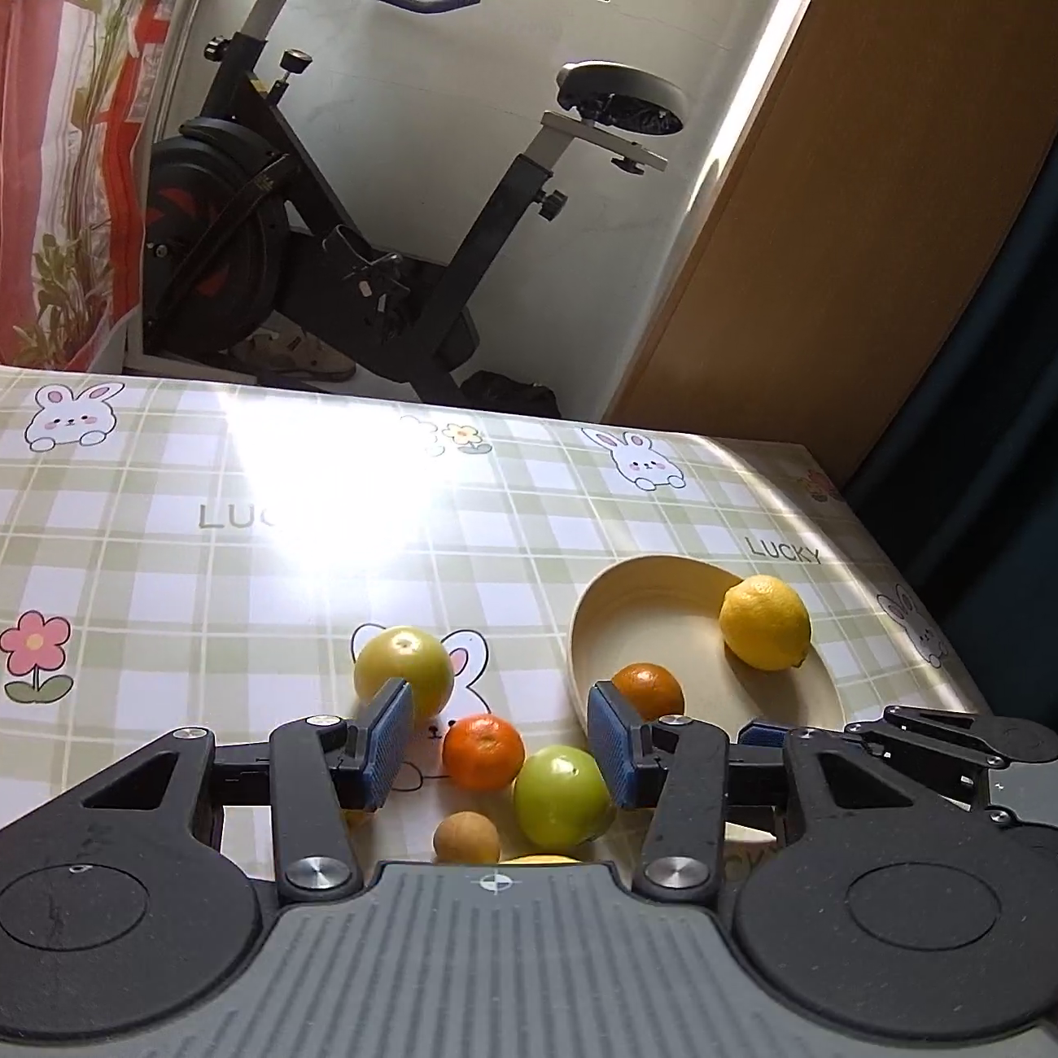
Which way should the wrist shift in the image, right or left, to go from hovering above the yellow-green fruit at 403,652 to hovering above the small lemon at 764,622?
Answer: right
If a tape measure were stretched from the small lemon at 764,622 to the yellow-green fruit at 403,652, which way would it unroll in the image, left or right?
Answer: left
